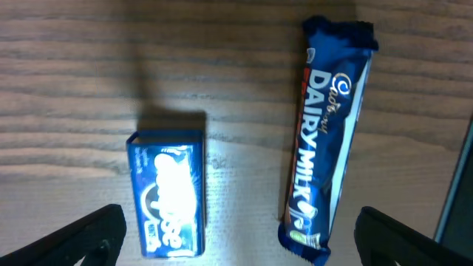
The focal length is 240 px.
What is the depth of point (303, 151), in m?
0.13
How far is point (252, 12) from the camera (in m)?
0.12
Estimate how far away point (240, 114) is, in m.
0.14
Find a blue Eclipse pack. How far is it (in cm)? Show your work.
Position in the image: (165, 151)
Opposite edges: (133, 194), (202, 193)
Apparent span = √((202 - 133)² + (194 - 193)²) = 69 px
Real span ≈ 3.7 cm
Depth = focal length × real span / apparent span = 240 × 3.7 / 69 = 12.9 cm
